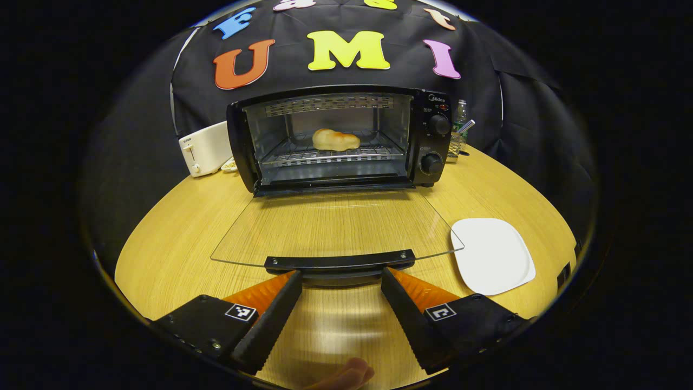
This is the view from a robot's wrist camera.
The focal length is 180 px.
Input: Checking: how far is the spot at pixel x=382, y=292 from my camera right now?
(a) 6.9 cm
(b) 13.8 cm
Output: (b)
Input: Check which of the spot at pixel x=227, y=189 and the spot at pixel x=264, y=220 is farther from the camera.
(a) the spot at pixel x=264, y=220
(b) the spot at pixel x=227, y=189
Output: (b)
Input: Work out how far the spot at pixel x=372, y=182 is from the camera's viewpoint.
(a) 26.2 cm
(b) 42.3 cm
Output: (a)
